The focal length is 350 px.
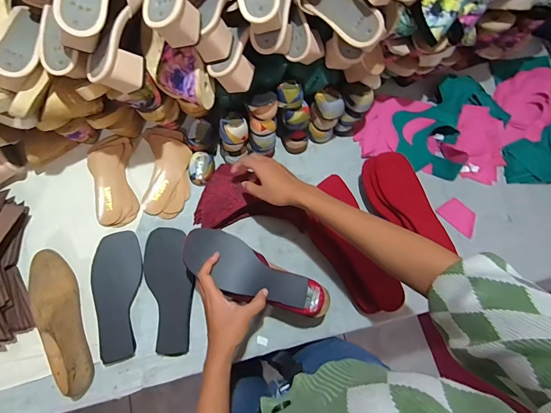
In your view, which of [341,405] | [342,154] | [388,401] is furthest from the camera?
[342,154]

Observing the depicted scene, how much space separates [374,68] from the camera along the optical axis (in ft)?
1.939

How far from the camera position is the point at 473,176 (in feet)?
2.427

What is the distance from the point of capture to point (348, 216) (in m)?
0.485

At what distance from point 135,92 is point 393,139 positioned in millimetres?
518

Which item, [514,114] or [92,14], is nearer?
[92,14]

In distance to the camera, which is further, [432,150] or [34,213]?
[432,150]

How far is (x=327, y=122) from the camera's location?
2.216 feet

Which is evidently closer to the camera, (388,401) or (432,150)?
(388,401)

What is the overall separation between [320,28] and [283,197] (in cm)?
30.1

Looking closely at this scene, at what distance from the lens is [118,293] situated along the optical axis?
0.612 metres

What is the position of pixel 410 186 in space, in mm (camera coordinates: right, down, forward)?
(247, -39, 651)

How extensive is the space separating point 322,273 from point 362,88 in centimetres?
35.9

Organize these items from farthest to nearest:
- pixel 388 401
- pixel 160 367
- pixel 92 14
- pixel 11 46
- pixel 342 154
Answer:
pixel 342 154, pixel 160 367, pixel 11 46, pixel 92 14, pixel 388 401

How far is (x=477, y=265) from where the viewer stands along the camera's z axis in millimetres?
374

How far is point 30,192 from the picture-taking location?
0.643 meters

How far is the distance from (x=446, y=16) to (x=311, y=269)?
48.7 cm

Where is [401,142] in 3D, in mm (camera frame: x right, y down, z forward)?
(266, -139, 744)

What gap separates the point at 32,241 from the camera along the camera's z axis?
0.622 metres

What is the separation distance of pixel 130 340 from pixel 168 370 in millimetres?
83

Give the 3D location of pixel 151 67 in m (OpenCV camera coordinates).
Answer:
(-0.212, -0.239, 0.559)

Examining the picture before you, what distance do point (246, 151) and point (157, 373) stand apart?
424 millimetres

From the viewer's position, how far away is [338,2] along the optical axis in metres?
0.499
